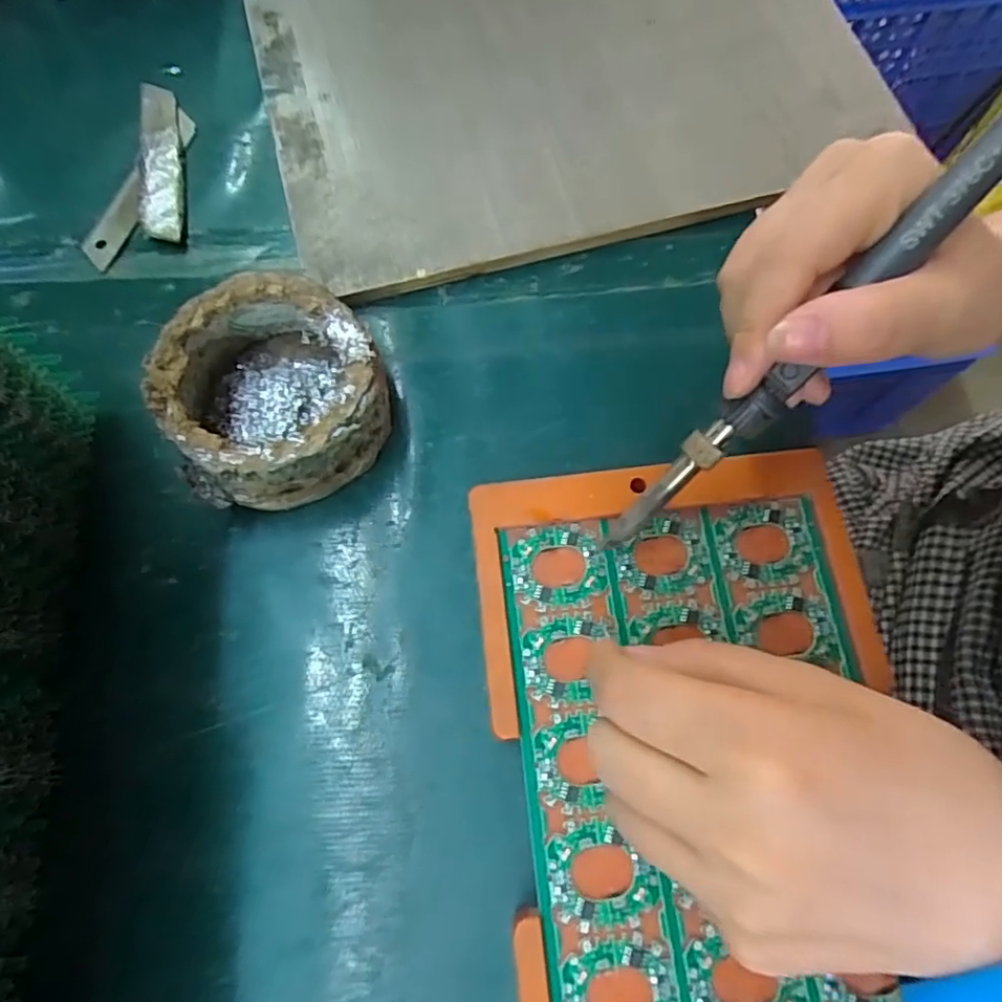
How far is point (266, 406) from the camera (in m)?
0.238
